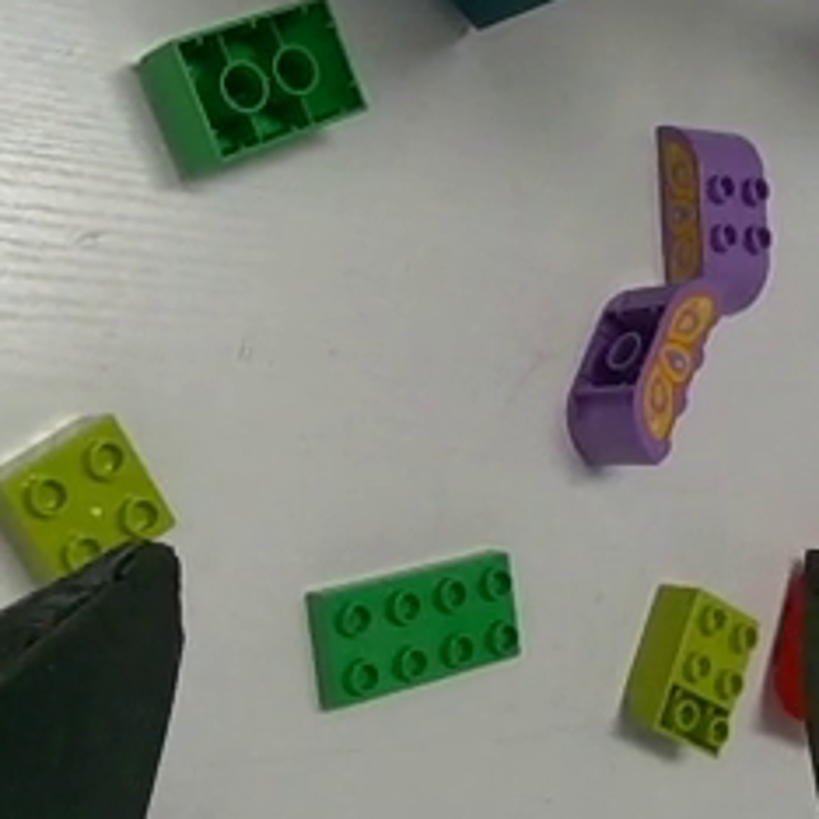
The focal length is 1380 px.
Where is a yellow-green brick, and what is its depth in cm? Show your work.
Location: (75, 498)
Edge pixels: (11, 542), (140, 465)
Span in pixels = sqrt((140 - 11)^2 + (542 - 465)^2) = 150 px
Actual span: about 3.4 cm
Depth = focal length * actual span / span in pixels = 1380 * 3.4 / 150 = 31.3 cm
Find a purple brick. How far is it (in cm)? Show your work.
Location: (712, 173)
Edge pixels: (711, 132), (720, 296)
Span in pixels = sqrt((720 - 711)^2 + (296 - 132)^2) = 164 px
Actual span: about 5.5 cm
Depth = focal length * actual span / span in pixels = 1380 * 5.5 / 164 = 46.3 cm
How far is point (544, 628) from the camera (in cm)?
42.6
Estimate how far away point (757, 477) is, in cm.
48.8
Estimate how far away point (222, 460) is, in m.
0.36
